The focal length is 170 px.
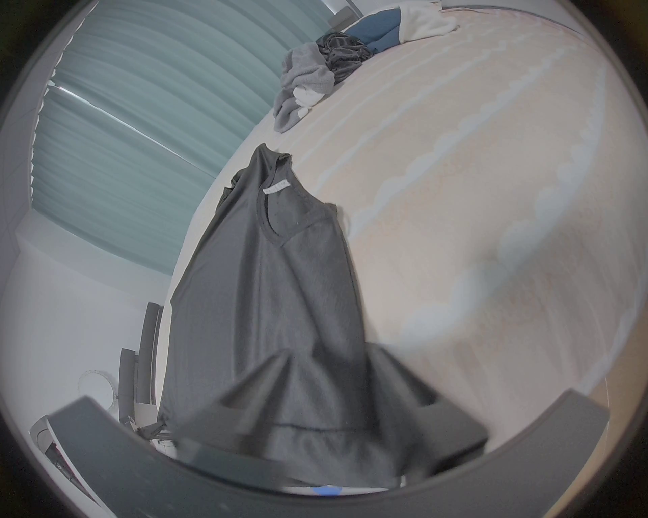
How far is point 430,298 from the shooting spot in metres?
0.073

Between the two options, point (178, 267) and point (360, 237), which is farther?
point (178, 267)

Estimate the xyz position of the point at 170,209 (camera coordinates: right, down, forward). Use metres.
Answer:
(-1.611, -0.520, 1.441)

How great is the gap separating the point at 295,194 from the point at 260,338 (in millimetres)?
146

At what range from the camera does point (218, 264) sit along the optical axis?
27.7cm

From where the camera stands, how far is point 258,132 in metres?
0.669

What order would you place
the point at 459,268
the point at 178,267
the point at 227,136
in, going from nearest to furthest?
the point at 459,268, the point at 178,267, the point at 227,136

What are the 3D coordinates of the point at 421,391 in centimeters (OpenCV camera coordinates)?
(4.7, 6.3, 6.5)

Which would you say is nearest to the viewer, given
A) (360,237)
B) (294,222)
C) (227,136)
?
(360,237)

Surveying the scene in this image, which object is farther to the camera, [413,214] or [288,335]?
[288,335]

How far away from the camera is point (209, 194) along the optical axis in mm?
949

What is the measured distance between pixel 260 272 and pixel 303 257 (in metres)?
0.065

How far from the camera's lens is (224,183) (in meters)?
0.624

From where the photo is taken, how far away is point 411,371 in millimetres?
66

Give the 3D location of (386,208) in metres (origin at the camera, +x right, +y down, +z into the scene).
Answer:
(0.040, -0.033, 0.107)

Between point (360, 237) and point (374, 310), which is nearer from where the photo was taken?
point (374, 310)

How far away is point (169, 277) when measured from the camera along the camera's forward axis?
2.062m

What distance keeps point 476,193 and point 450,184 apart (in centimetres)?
1.6

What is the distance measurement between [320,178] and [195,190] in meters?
1.851

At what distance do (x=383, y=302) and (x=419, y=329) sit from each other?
0.023 m

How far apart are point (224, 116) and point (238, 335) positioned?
1.659 m

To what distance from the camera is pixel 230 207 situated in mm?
338

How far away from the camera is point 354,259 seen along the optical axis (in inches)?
4.29
